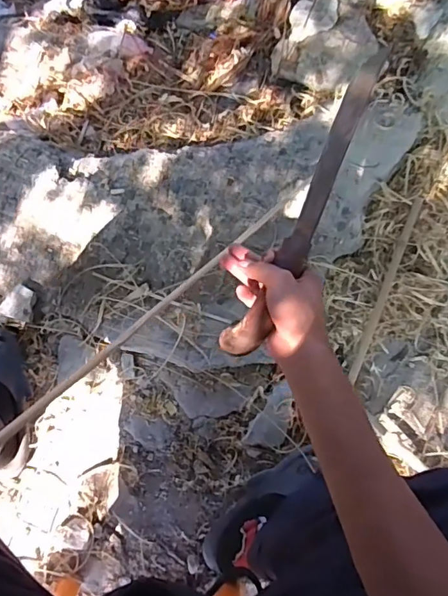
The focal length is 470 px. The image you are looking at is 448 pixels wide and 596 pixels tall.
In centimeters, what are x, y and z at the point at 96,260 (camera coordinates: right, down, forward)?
(-26.6, -7.7, 96.1)

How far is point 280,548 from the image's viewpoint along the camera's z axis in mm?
635

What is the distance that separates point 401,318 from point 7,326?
2.725 ft

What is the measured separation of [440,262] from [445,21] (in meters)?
0.59

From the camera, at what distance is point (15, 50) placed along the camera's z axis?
1.37 metres

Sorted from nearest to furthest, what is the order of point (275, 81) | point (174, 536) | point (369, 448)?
point (369, 448) < point (174, 536) < point (275, 81)

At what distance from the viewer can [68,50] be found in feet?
4.49

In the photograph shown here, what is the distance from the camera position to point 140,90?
130.0 centimetres

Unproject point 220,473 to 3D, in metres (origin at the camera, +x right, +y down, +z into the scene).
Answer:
(-0.008, 0.334, 0.890)

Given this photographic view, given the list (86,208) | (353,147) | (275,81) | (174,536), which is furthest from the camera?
(275,81)

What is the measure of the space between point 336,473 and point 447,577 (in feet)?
0.35

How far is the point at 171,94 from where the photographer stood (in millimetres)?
1278

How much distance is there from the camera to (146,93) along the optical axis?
129.1 cm

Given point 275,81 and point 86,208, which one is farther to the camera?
point 275,81

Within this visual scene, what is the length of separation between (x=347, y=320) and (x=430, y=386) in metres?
0.21

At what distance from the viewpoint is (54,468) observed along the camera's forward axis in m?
0.88

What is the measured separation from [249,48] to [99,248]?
28.24 inches

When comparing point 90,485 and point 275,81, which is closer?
point 90,485

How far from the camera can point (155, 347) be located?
93.3cm

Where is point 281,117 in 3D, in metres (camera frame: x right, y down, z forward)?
(0.137, -0.442, 1.185)

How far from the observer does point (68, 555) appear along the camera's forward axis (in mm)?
816

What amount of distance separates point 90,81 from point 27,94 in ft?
0.59

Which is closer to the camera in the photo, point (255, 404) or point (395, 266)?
point (255, 404)
